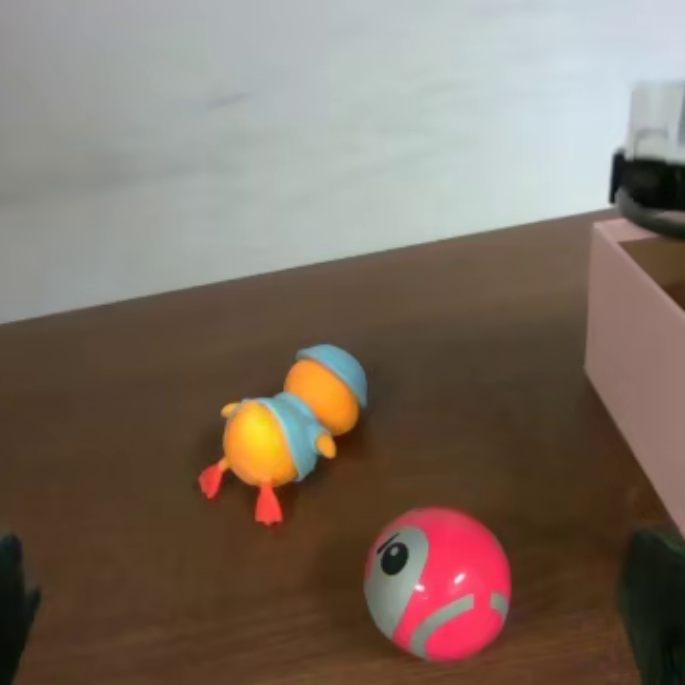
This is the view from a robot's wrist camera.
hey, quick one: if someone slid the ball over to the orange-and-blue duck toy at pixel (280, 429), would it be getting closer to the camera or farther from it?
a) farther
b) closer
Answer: a
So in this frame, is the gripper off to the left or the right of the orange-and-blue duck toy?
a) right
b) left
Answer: a
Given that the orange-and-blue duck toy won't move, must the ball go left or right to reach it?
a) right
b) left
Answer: b
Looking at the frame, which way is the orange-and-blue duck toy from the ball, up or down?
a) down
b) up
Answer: b
